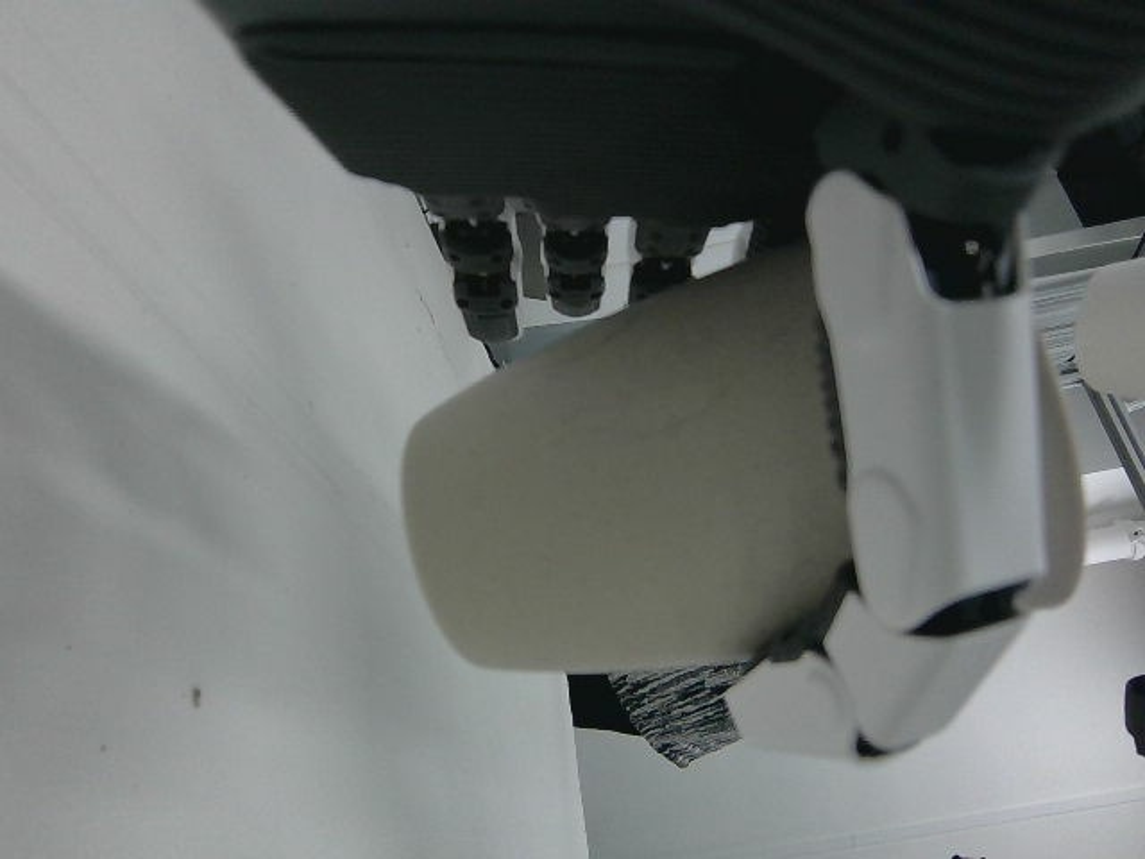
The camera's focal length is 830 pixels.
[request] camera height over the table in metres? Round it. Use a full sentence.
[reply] The lens's height over the table is 0.17 m.
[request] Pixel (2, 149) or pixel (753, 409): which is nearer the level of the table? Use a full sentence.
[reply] The one that's lower is pixel (2, 149).
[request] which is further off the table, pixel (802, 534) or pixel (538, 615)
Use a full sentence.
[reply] The one that's higher is pixel (802, 534).
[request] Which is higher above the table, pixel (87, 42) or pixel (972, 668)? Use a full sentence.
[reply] The one that's higher is pixel (972, 668).
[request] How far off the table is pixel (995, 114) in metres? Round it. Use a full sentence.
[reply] Pixel (995, 114) is 0.20 m above the table.
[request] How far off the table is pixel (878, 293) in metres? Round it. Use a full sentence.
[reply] Pixel (878, 293) is 0.19 m above the table.
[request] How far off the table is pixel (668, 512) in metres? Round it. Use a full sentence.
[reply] Measured up from the table, pixel (668, 512) is at 0.17 m.
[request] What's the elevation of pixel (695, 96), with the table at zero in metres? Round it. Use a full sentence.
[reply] Measured up from the table, pixel (695, 96) is at 0.18 m.
